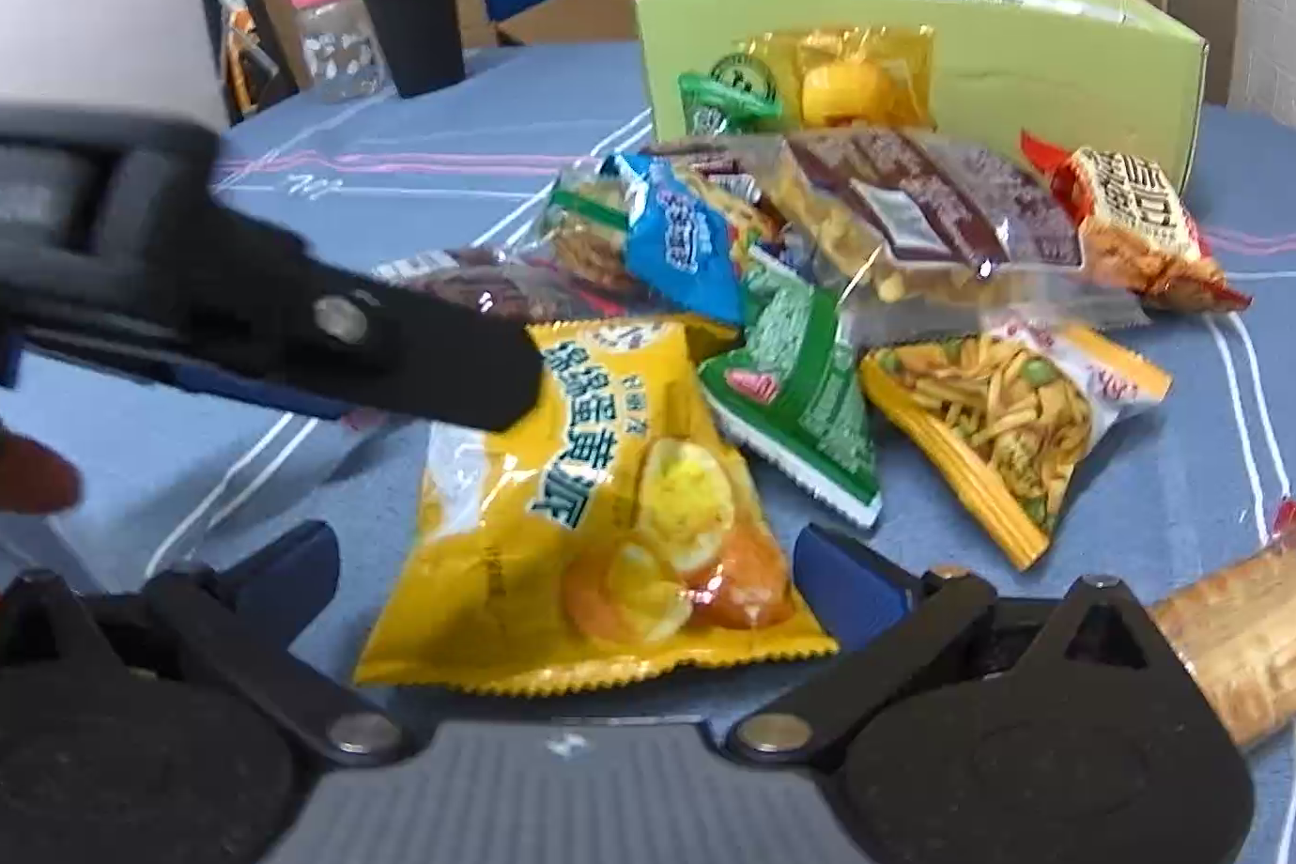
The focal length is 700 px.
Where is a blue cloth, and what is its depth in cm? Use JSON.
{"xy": [376, 181], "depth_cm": 40.3}
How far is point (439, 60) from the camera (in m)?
0.553
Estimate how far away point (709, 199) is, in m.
0.210
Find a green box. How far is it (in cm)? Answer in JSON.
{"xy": [1075, 67], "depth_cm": 22.5}
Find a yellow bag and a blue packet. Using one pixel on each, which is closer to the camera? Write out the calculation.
Yellow bag: pixel (595, 546), depth: about 12.9 cm
Blue packet: pixel (679, 236), depth: about 20.1 cm
Compare the depths: 12.9 < 20.1
Answer: yellow bag
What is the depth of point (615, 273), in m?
0.224
